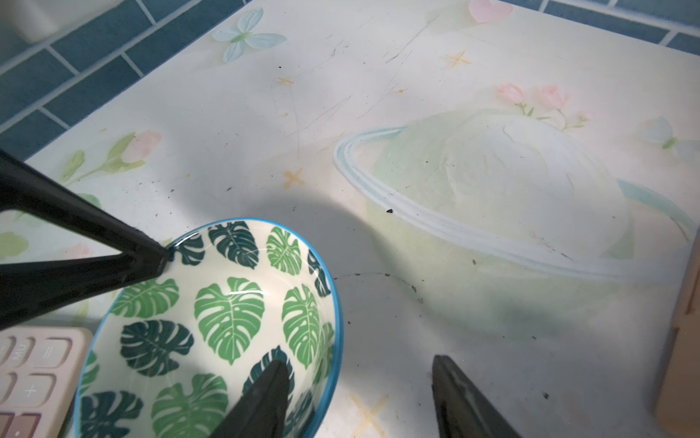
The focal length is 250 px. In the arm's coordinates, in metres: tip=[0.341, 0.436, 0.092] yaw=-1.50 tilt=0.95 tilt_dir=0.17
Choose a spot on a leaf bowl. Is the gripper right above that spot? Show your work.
Leaf bowl: at (239, 306)
Where the gripper would land: (368, 366)
Error right in the image: about -0.079 m
Error up in the image: about 0.031 m
Image right, in the arm's axes = (cos(yaw), sin(yaw)) = (cos(-1.50), sin(-1.50)) = (0.071, -0.997)
Image up, in the arm's axes = (-sin(yaw), cos(yaw)) = (0.997, 0.071)
Move = error right * image right + error up * image up = -0.079 * (0.071, -0.997) + 0.031 * (0.997, 0.071) = (0.025, 0.081) m
Goal = tip + move = (0.341, 0.436) + (0.025, 0.081) = (0.366, 0.517) m
Distance to move = sqrt(0.025^2 + 0.081^2) = 0.085 m
Lined up (within 0.02 m)? 0.085 >= 0.02, so no
